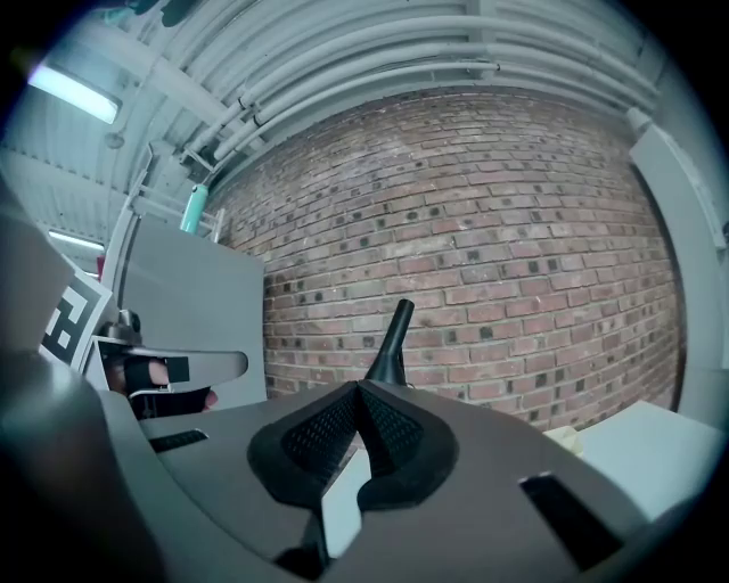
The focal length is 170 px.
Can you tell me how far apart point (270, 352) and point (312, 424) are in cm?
74.3

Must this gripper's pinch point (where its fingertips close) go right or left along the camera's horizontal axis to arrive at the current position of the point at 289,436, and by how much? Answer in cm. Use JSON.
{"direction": "left", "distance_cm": 2.0}

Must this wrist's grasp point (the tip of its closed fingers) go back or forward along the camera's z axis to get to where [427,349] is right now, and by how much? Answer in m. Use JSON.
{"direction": "forward", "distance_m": 0.373}

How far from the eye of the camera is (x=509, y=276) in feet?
1.39

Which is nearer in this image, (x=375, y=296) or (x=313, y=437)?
(x=313, y=437)

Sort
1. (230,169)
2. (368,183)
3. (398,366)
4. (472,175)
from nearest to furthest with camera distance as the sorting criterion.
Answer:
(398,366)
(472,175)
(368,183)
(230,169)

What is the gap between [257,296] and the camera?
61.6cm

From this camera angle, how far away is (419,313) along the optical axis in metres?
0.50

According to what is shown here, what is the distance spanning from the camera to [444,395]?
0.44 meters

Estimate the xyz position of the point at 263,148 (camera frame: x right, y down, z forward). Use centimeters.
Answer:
(-78.2, -115.4, 101.1)

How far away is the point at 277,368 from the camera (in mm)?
652

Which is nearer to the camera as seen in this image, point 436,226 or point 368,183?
point 436,226

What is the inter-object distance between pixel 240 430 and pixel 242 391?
64.4cm

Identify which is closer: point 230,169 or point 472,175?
point 472,175

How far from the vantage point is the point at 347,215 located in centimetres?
63.5

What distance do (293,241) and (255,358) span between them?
50.1 centimetres

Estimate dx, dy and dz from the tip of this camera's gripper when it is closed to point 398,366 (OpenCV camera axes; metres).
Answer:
(0.086, 0.107, 0.257)

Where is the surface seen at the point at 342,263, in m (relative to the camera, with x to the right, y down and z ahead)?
(-0.073, -0.110, 0.614)

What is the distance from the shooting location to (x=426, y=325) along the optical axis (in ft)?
1.61

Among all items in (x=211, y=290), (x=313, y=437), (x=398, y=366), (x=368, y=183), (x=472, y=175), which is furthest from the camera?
(x=368, y=183)

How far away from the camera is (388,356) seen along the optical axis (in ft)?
1.19

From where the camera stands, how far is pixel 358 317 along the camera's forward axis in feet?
1.86

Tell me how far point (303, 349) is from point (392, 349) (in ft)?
1.28

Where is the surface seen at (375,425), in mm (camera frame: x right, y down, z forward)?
(7, 76, 85)

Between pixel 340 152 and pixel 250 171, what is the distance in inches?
32.45

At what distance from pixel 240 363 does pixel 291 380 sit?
603 millimetres

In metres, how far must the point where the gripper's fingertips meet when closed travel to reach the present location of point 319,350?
0.53
